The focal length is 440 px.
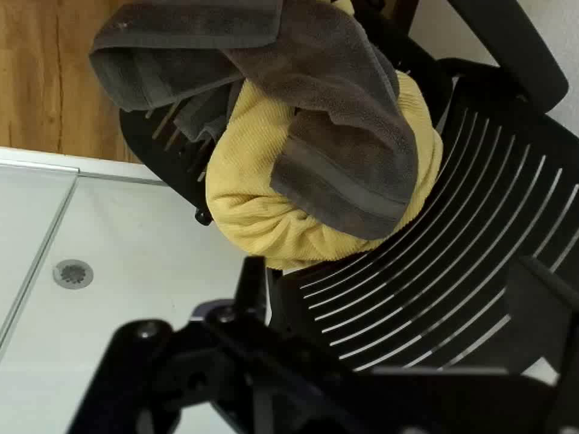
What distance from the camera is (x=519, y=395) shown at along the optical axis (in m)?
0.087

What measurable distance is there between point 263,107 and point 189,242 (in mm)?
471

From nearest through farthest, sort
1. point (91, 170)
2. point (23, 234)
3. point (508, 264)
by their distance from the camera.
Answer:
point (508, 264) < point (23, 234) < point (91, 170)

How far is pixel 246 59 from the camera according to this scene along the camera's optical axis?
26.27 inches

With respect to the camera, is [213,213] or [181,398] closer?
[181,398]

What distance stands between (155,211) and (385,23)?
0.733 metres

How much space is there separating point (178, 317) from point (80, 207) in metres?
0.445

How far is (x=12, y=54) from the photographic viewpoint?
109.6 cm

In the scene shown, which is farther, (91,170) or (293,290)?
(91,170)

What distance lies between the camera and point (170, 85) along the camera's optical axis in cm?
69.5

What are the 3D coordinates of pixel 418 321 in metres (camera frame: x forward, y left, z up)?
(0.622, -0.184, -0.149)

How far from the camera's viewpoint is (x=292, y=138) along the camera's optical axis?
0.718 m

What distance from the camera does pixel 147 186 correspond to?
1.264 metres

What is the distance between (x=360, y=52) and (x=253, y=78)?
0.167 m

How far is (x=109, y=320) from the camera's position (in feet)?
2.567

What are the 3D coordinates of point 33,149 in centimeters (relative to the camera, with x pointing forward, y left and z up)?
(122.2, 68.8, 18.1)

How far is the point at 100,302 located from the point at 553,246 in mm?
735

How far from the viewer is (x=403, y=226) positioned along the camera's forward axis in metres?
0.749

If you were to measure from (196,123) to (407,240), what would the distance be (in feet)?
1.316

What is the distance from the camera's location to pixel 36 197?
1083 mm

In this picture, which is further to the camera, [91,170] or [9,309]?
[91,170]

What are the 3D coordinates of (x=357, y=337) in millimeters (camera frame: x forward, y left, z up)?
(658, -102, -181)

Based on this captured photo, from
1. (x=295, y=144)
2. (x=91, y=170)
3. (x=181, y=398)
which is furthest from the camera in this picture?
(x=91, y=170)
